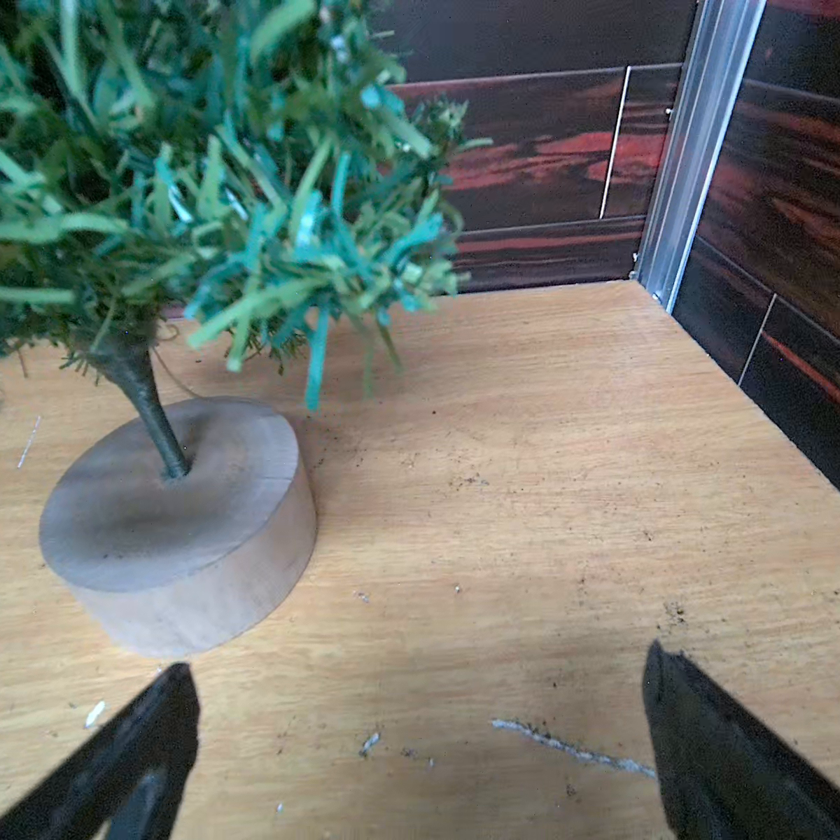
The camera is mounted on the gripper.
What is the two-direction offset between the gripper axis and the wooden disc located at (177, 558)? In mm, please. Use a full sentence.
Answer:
Move the gripper 93 mm to the left and 38 mm down.
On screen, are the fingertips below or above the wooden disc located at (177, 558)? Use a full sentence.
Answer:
The fingertips appear below the wooden disc located at (177, 558) in the photo.
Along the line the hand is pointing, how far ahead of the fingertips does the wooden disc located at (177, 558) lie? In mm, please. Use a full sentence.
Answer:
The fingertips would draw even with the wooden disc located at (177, 558) after a forward move of 75 mm.
